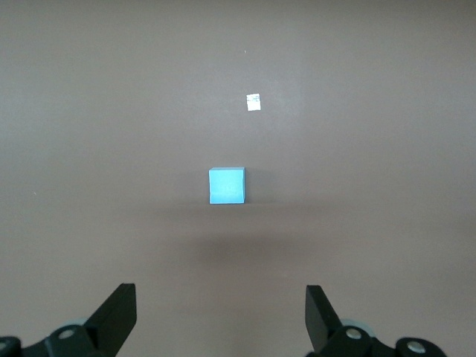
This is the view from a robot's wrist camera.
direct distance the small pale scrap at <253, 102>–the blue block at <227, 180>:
160mm
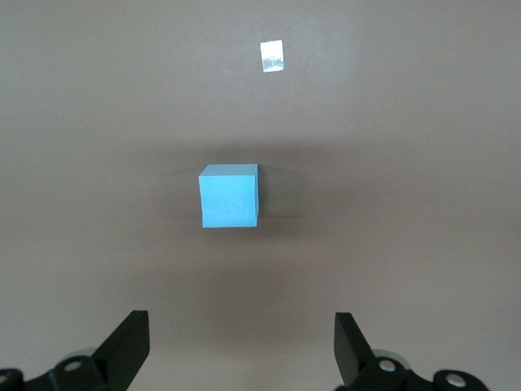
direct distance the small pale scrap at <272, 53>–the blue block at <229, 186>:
157mm
